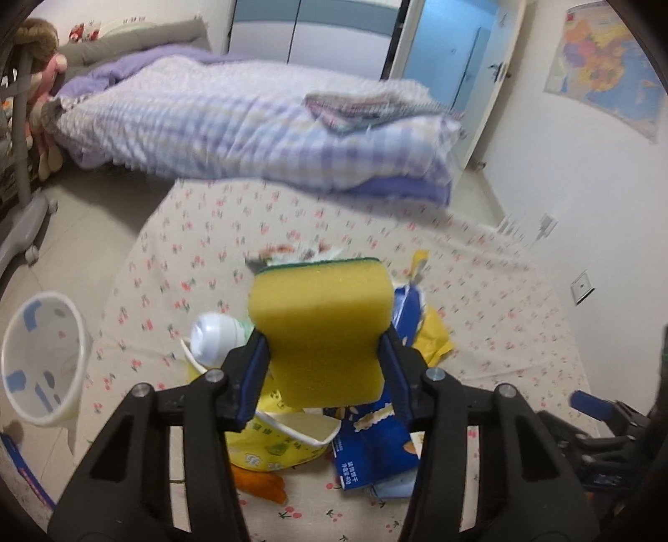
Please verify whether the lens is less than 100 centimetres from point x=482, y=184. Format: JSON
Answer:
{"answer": false}
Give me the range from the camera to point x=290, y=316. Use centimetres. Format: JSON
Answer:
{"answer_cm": 10.2}
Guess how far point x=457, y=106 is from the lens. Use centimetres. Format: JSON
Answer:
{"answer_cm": 293.9}
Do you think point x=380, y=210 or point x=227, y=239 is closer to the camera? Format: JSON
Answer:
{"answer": "point x=227, y=239"}
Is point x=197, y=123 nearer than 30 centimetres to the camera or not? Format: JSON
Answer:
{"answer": false}
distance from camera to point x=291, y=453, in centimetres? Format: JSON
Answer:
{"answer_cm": 13.5}
